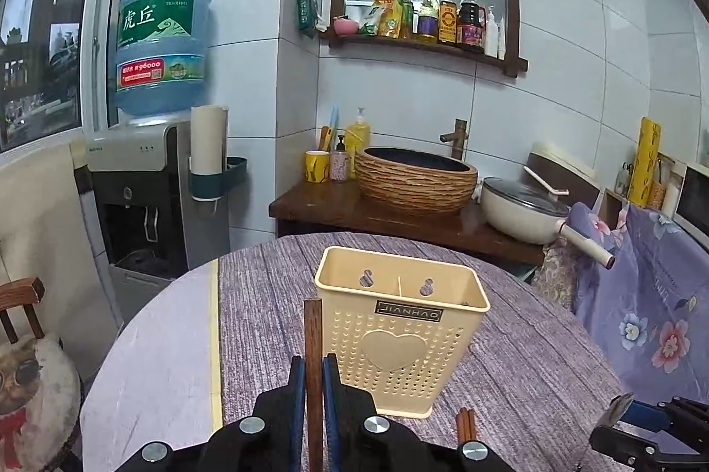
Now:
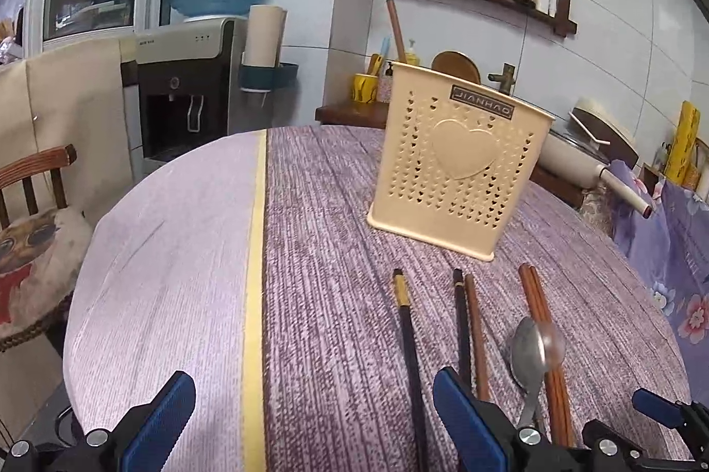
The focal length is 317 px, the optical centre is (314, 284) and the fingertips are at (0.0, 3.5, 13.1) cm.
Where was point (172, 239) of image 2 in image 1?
[149, 437]
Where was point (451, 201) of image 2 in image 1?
[385, 384]
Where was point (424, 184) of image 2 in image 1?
[358, 374]
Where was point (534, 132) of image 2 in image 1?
[464, 326]
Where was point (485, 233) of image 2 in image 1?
[420, 401]
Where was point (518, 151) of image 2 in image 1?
[446, 344]
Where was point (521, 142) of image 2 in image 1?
[450, 337]
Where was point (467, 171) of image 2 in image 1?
[397, 365]
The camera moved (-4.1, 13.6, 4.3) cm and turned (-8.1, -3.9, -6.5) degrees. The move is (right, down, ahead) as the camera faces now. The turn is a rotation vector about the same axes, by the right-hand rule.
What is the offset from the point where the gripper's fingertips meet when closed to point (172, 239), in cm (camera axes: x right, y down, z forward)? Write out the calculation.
Same point in image 1: (149, 437)
Lens distortion: too large to triangulate
Depth by eye ≈ 24.8 cm
Right of the camera ≈ -12.1 cm
Down from the camera ≈ -3.8 cm
Offset = (right, down, depth) − fingertips = (-12.1, -3.8, 24.8) − (0.0, 3.5, 13.1) = (-12.1, -7.3, 11.7) cm
Between the fingers? no
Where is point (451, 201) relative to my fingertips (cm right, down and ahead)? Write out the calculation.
Same point in image 1: (385, 384)
Lens distortion: too large to triangulate
Depth by eye ≈ 25.1 cm
Right of the camera ≈ 12.0 cm
Down from the camera ≈ -7.2 cm
Offset = (right, down, depth) − fingertips = (12.0, -7.2, 25.1) − (0.0, 3.5, 13.1) = (12.0, -10.7, 12.0) cm
Between the fingers? no
